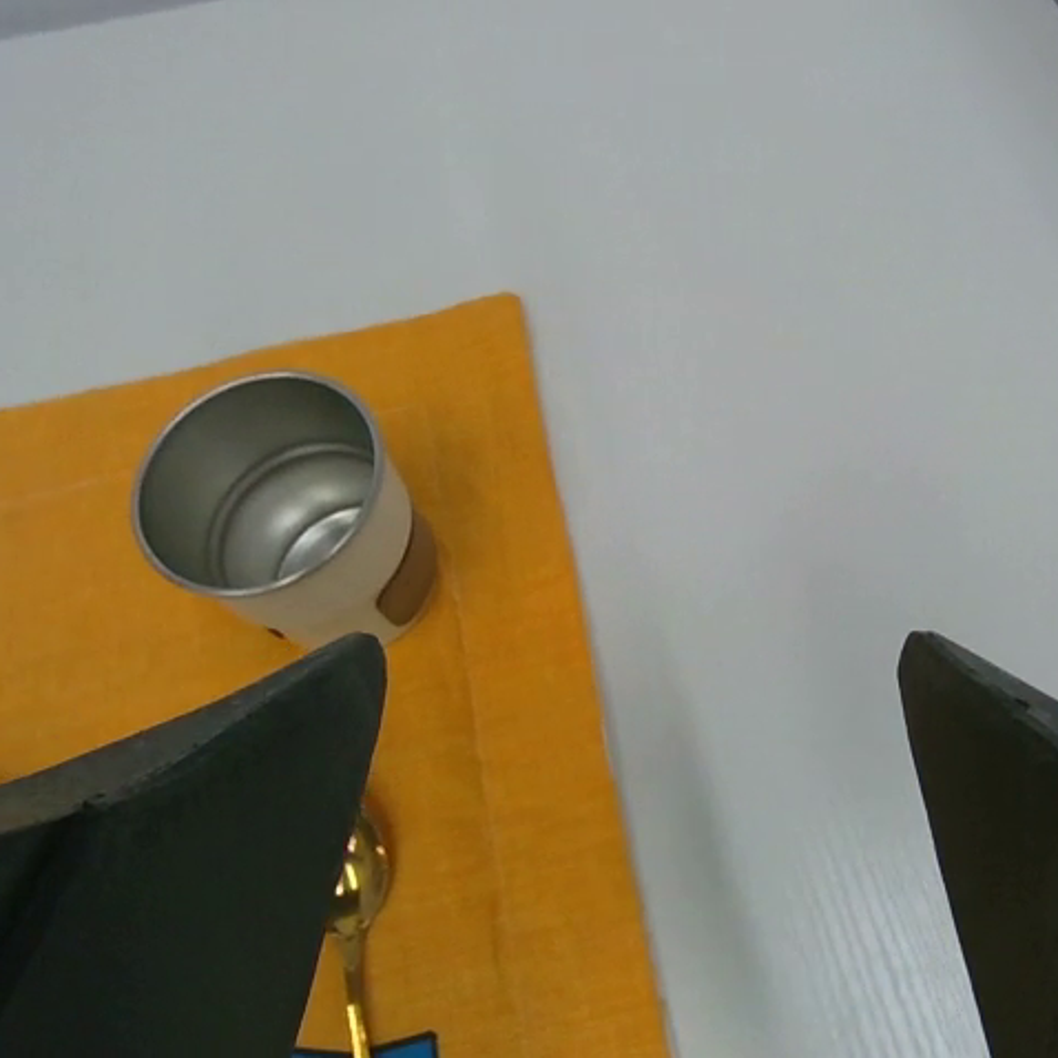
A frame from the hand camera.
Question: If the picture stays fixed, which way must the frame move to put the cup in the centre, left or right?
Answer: left

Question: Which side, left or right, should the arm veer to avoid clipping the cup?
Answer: right

